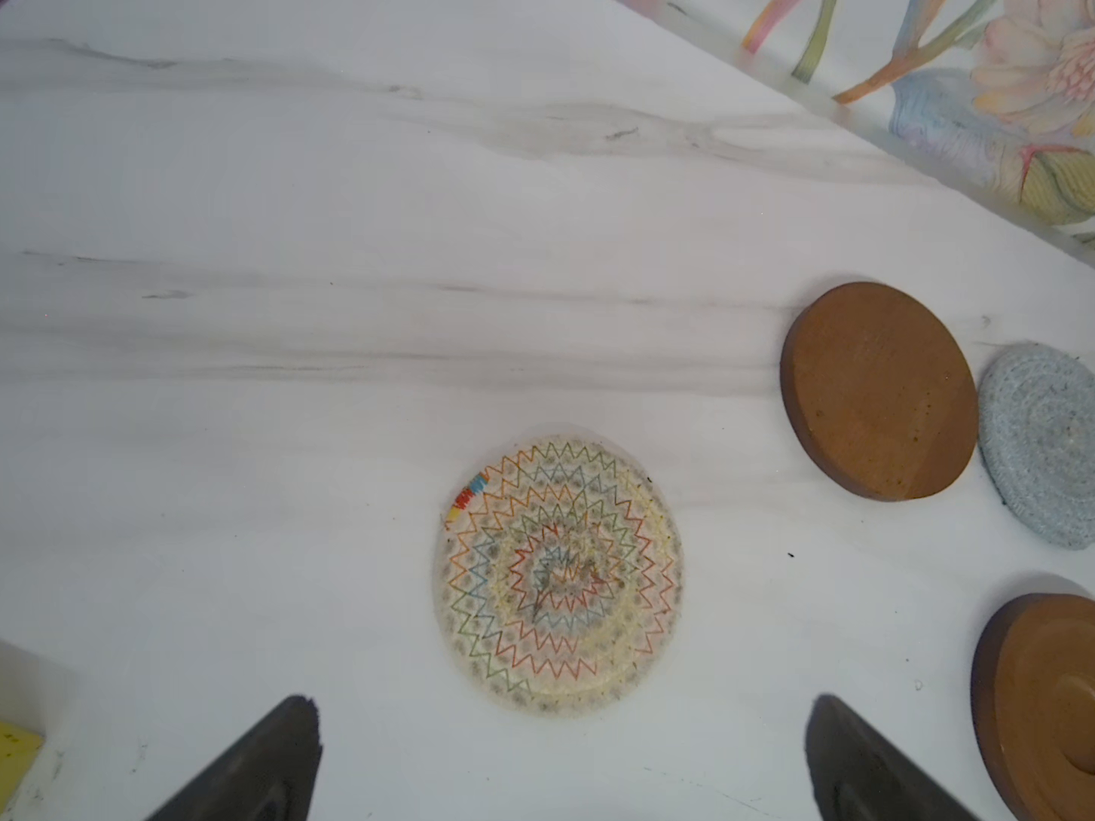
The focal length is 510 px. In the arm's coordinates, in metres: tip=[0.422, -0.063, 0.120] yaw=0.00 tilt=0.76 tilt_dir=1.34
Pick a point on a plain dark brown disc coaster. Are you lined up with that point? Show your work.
Plain dark brown disc coaster: at (879, 390)
Going straight down, the gripper lands at: (505, 655)
Offset right in the image ≈ 0.181 m
Offset up in the image ≈ 0.112 m
Image right, in the arm's axes = (cos(yaw), sin(yaw)) = (cos(0.00), sin(0.00)) = (1.000, 0.000)
Image up, in the arm's axes = (-sin(yaw), cos(yaw)) = (0.000, 1.000)
Move = offset right × image right + offset up × image up = 0.181 × (1.000, 0.000) + 0.112 × (0.000, 1.000) = (0.181, 0.112) m
Target = tip + move = (0.422, -0.063) + (0.181, 0.112) = (0.603, 0.049) m
Distance to move = √(0.181² + 0.112²) = 0.213 m
Lined up (within 0.02 m)? 0.213 ≥ 0.02, so no
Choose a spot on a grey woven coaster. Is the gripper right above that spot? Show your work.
Grey woven coaster: at (1059, 453)
Going straight down, the gripper lands at: (505, 655)
Offset right in the image ≈ 0.296 m
Offset up in the image ≈ 0.088 m
Image right, in the arm's axes = (cos(yaw), sin(yaw)) = (cos(0.00), sin(0.00)) = (1.000, 0.000)
Image up, in the arm's axes = (-sin(yaw), cos(yaw)) = (0.000, 1.000)
Move = offset right × image right + offset up × image up = 0.296 × (1.000, 0.000) + 0.088 × (0.000, 1.000) = (0.296, 0.088) m
Target = tip + move = (0.422, -0.063) + (0.296, 0.088) = (0.718, 0.025) m
Distance to move = √(0.296² + 0.088²) = 0.309 m
Lined up (within 0.02 m)? 0.309 ≥ 0.02, so no
